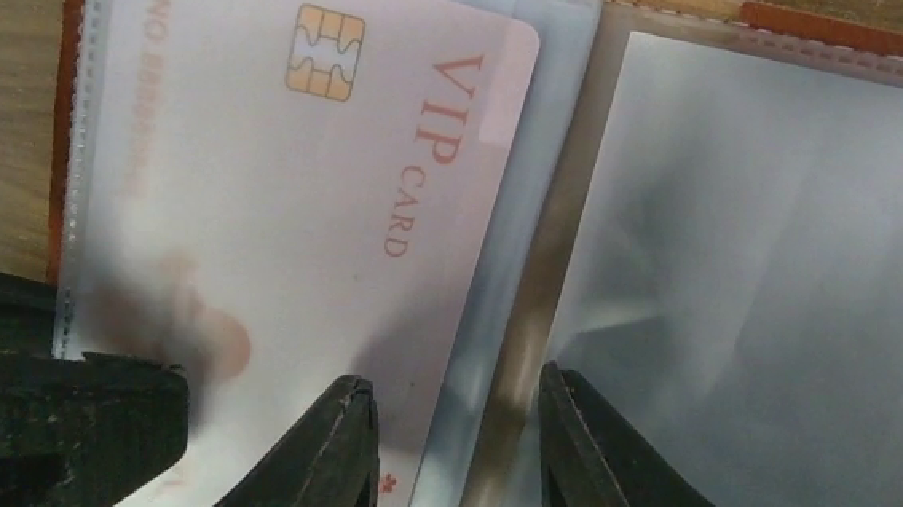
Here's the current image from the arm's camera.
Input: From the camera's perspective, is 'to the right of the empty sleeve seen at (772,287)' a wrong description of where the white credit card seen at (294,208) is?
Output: yes
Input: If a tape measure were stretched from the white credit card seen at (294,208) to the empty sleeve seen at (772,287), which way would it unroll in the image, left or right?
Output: right
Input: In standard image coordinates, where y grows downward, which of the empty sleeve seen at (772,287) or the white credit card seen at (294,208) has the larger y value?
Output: the empty sleeve
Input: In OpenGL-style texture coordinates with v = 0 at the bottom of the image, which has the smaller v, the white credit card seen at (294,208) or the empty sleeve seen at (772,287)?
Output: the empty sleeve
